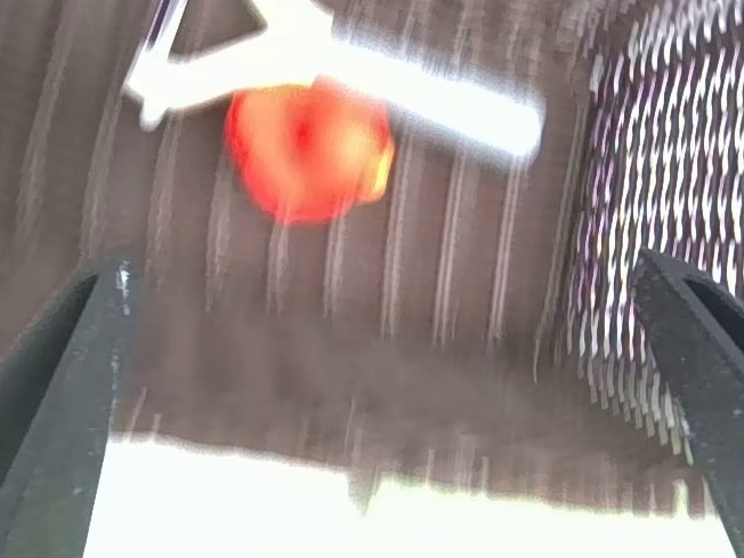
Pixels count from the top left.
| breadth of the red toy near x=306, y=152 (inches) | 2.5 |
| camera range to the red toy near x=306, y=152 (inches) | 10.7 |
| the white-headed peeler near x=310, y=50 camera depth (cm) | 27.3 |
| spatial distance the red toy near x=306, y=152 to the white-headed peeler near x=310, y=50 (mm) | 38 |
